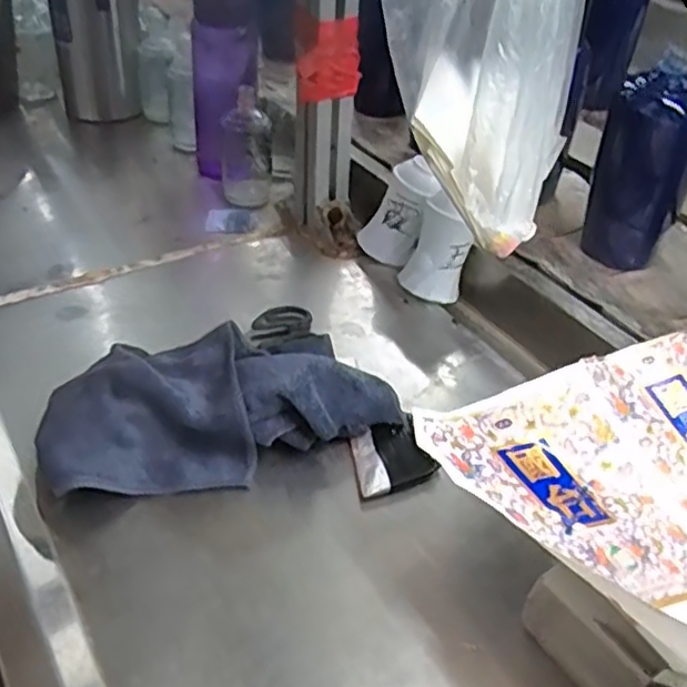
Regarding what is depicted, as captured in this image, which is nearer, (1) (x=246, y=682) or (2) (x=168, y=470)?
(1) (x=246, y=682)

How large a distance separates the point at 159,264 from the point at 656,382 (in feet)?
1.467

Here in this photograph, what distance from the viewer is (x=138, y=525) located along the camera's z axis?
44.4cm

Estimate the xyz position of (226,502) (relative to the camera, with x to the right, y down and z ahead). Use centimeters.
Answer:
(-7.6, 10.4, 46.1)

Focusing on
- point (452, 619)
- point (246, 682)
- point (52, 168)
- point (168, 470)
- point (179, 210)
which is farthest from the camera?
point (52, 168)

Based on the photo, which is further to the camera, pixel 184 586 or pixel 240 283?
pixel 240 283

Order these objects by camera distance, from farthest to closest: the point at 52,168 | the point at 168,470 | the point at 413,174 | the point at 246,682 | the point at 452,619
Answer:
the point at 52,168 → the point at 413,174 → the point at 168,470 → the point at 452,619 → the point at 246,682

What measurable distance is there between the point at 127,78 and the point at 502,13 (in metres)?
0.667

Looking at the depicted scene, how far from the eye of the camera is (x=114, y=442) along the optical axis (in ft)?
1.530

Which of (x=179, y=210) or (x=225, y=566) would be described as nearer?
(x=225, y=566)

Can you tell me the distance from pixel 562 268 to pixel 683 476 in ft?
0.866

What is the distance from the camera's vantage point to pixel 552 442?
17.26 inches

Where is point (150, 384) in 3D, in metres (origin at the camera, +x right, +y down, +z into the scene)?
(-0.128, 0.027, 0.464)

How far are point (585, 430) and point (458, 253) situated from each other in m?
0.246

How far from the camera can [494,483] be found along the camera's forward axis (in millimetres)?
386

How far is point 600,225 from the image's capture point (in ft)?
2.208

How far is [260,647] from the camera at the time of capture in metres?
0.386

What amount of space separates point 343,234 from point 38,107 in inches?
20.70

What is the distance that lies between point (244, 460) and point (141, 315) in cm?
20.9

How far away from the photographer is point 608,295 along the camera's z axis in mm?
636

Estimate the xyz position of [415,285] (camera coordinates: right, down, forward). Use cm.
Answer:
(6.7, -5.4, 65.5)

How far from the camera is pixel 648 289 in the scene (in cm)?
65.6

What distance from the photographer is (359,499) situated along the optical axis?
47.4cm
